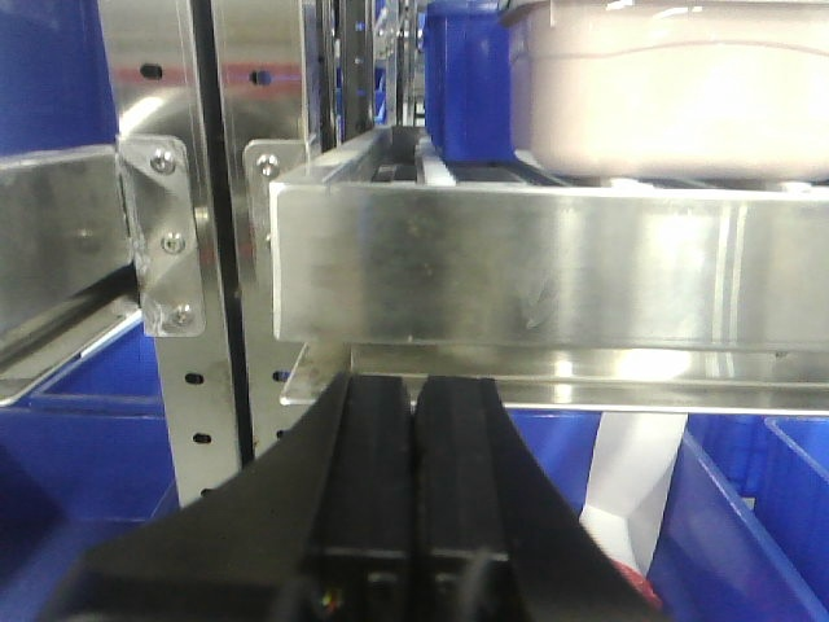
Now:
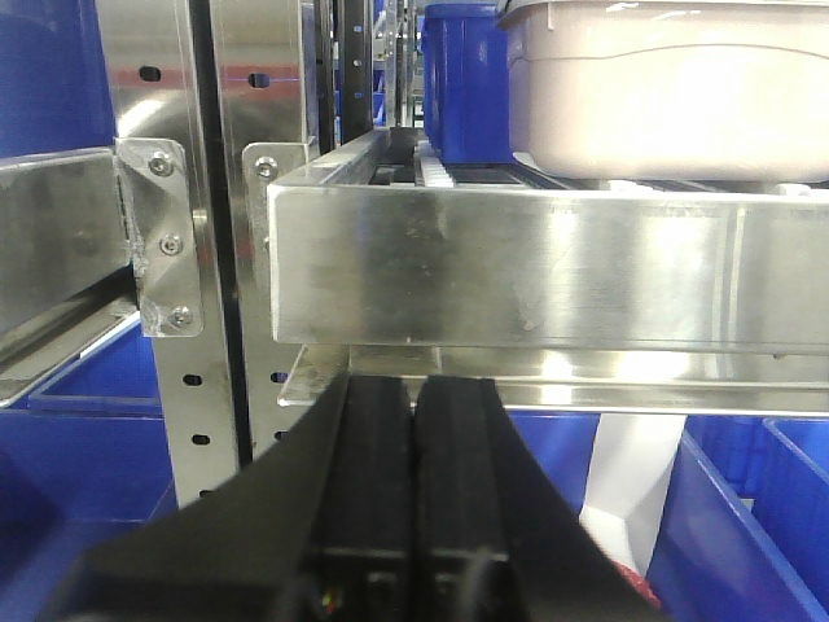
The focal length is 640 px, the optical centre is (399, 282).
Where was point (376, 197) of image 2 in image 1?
[378, 195]
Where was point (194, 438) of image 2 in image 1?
[196, 437]
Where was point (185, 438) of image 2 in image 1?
[187, 437]
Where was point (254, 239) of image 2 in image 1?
[256, 237]
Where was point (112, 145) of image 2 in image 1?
[114, 143]
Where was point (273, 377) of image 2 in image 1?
[275, 376]
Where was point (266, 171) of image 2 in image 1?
[267, 170]
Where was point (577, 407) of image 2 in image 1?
[578, 406]
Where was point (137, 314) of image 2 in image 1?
[139, 313]
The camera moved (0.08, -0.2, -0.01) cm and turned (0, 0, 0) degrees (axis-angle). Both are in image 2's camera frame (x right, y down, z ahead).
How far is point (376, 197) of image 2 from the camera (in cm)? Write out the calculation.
Same point in image 1: (378, 195)
Lens distortion: small
Corrected for the turn = (378, 195) rotated by (0, 0, 0) degrees = (378, 195)
Shift in x = 378 - 376 = 2 px, too small to triangulate
Depth: about 25.6 cm
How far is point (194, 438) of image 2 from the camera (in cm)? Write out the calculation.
Same point in image 1: (196, 437)
Lens distortion: small
Corrected for the turn = (196, 437) rotated by (0, 0, 0) degrees = (196, 437)
Shift in x = 196 - 194 = 2 px, too small to triangulate
Depth: about 44.1 cm
